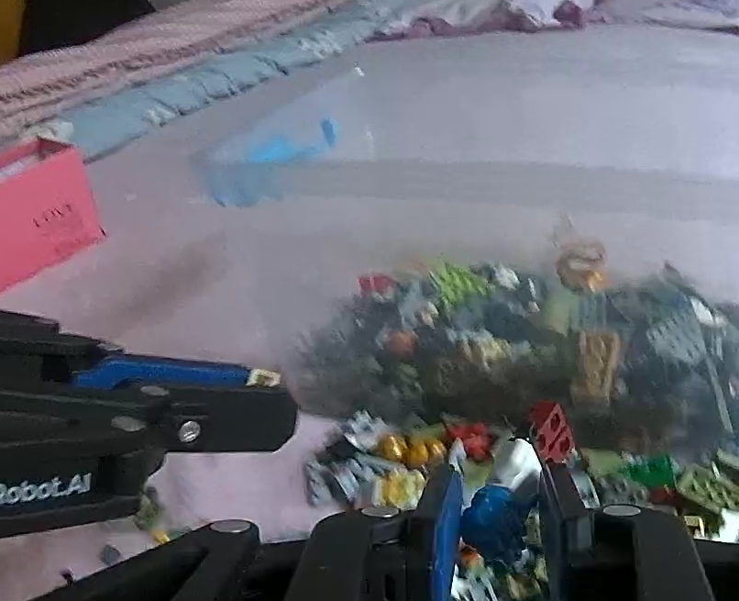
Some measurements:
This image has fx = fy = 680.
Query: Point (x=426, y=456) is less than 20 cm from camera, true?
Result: no
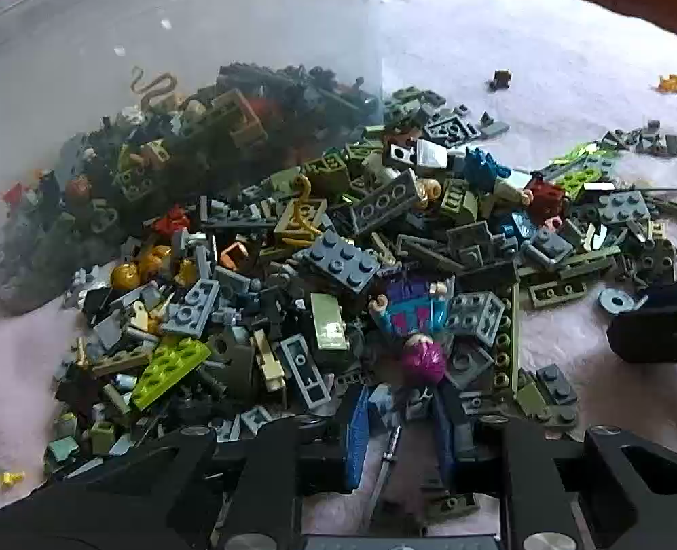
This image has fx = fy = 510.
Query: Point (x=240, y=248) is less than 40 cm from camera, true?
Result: yes
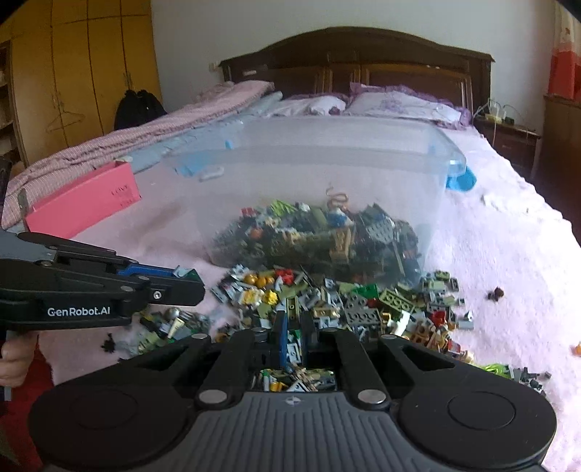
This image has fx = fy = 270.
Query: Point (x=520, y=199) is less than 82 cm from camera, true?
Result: yes
